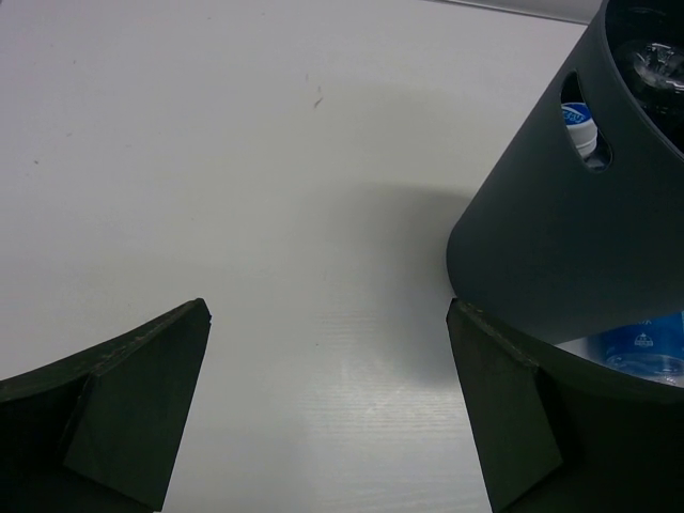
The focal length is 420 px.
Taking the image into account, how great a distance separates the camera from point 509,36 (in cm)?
57.6

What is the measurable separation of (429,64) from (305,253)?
1.021 feet

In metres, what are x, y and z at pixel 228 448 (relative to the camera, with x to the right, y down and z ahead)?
(-0.087, 0.142, 0.308)

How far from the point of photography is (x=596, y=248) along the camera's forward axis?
233 millimetres

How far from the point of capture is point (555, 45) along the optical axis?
1.914ft

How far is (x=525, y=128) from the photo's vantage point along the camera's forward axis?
0.906 feet

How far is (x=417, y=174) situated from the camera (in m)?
0.446

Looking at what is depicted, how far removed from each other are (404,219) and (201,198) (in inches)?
7.75

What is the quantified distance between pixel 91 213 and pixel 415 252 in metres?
0.297

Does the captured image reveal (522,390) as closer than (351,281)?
Yes

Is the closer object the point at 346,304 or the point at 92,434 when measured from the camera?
the point at 92,434

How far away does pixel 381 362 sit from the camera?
1.162 ft

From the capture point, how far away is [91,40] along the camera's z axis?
0.454m

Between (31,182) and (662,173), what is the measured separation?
0.463m

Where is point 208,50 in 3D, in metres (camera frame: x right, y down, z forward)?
(-0.157, -0.236, 0.475)

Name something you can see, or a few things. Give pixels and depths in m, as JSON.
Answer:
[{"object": "bin", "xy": [534, 226], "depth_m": 0.266}, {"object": "white-capped bottle", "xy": [580, 120], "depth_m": 0.228}, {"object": "blue-labelled bottle", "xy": [640, 343], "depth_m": 0.355}]

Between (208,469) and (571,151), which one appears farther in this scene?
(208,469)

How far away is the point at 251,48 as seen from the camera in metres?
0.488
